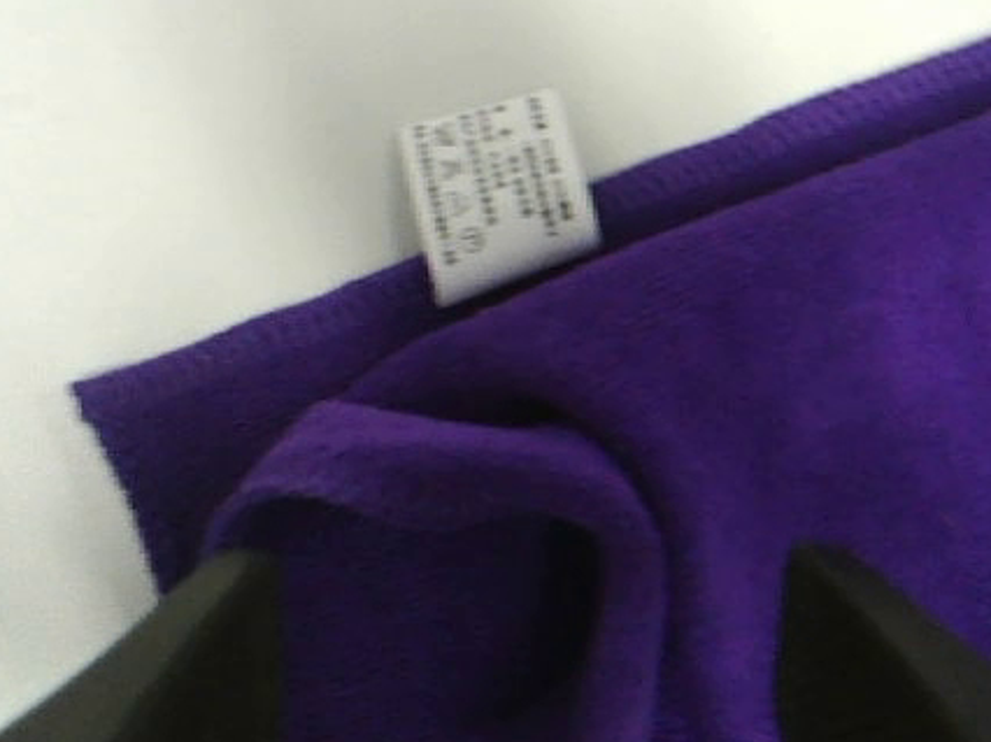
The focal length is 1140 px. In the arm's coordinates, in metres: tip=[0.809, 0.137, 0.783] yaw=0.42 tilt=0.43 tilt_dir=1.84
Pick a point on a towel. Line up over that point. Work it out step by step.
Towel: pixel (903, 408)
Where the gripper would land: (497, 569)
Gap right in the picture ≈ 0.060 m
Gap up in the picture ≈ 0.025 m
Picture right, in the arm's axes = (cos(yaw), sin(yaw)) = (cos(0.42), sin(0.42)) = (0.913, 0.408)
Picture up, in the arm's axes = (-sin(yaw), cos(yaw)) = (-0.408, 0.913)
Move = gap right × picture right + gap up × picture up = 0.060 × (0.913, 0.408) + 0.025 × (-0.408, 0.913) = (0.045, 0.047) m
New position = tip + move = (0.809, 0.137) + (0.045, 0.047) = (0.854, 0.184) m
Length of the move = √(0.045² + 0.047²) = 0.065 m
Lined up to begin with (within 0.02 m)? 0.065 ≥ 0.02, so no
